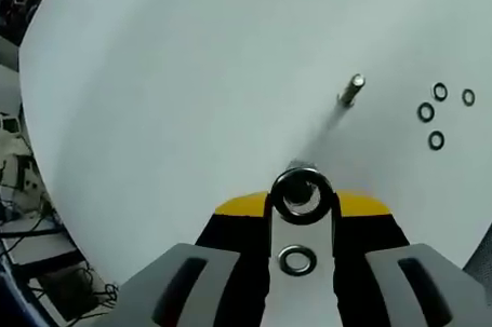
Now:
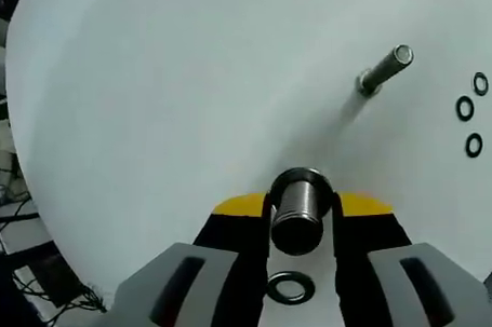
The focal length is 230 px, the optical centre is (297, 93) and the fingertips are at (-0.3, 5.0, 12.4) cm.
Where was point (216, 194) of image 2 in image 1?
[219, 197]
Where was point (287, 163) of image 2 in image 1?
[281, 166]
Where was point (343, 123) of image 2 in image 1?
[327, 130]
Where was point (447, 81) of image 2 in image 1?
[409, 92]
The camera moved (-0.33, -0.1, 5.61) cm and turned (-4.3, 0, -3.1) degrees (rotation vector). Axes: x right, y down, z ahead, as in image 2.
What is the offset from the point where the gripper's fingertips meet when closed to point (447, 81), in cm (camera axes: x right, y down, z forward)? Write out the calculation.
Same point in image 1: (409, 92)
Lens distortion: too large to triangulate
Estimated depth ~ 14.1 cm
Right of the camera ~ 10.9 cm
Down from the camera ~ -0.9 cm
Offset = (right, down, depth) - fingertips = (10.9, -0.9, 14.1) - (-0.3, 5.0, 12.4) = (11.2, -5.9, 1.7) cm
If I closed now, would that point be between the fingertips? no
